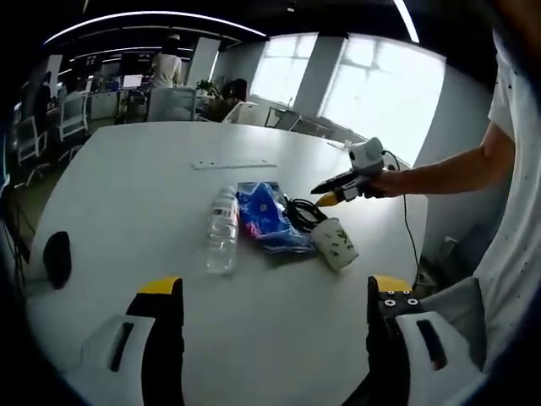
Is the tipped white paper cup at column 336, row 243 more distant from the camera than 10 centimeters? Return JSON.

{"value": true}

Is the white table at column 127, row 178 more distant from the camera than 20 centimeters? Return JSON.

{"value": true}

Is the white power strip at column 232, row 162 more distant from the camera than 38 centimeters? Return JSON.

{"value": true}

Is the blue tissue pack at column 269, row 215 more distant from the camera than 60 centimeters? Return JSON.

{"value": false}

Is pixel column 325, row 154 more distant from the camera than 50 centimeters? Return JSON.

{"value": true}

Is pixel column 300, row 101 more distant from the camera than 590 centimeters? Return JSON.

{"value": false}

